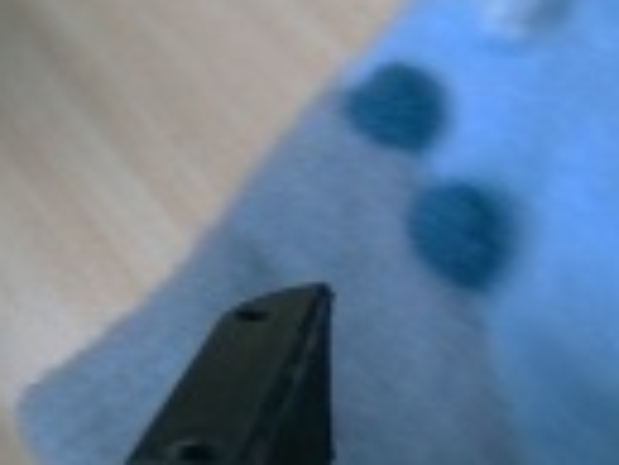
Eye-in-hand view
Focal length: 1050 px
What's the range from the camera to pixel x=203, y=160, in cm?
Around 17.9 centimetres.

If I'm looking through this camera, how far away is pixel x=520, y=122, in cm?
Somewhere near 14.4 centimetres.

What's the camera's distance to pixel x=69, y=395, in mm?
It's roughly 145 millimetres from the lens.

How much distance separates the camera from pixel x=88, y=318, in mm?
178 millimetres.

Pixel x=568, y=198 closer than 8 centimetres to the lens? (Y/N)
N

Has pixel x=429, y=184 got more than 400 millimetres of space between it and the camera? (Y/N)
N

